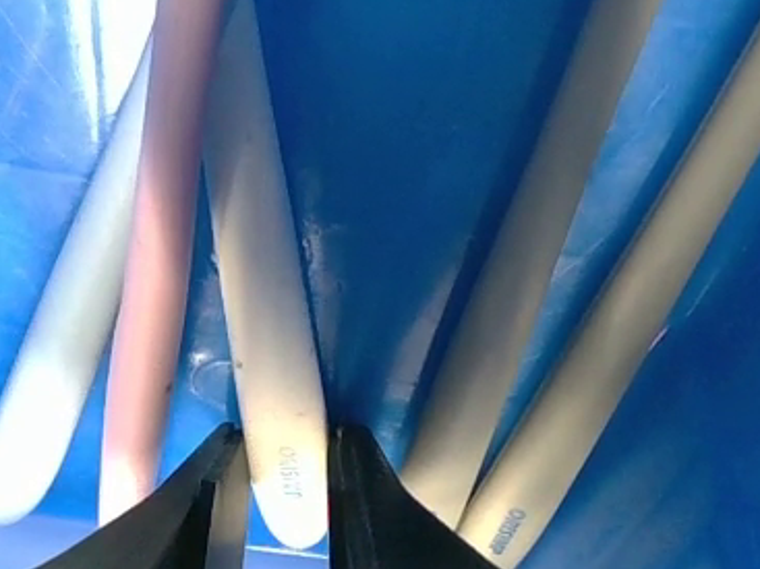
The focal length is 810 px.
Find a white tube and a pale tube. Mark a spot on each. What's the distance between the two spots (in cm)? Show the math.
White tube: at (551, 443), depth ≈ 13.1 cm
Pale tube: at (274, 361), depth ≈ 11.7 cm
Offset across the image ≈ 4.6 cm
Depth offset = 13.1 - 11.7 = 1.4 cm
Distance = sqrt(offset across the image^2 + depth offset^2) = sqrt(4.6^2 + 1.4^2) = 4.8 cm
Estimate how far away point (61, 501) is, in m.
0.176
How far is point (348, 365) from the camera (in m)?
0.130
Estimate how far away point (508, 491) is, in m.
0.141
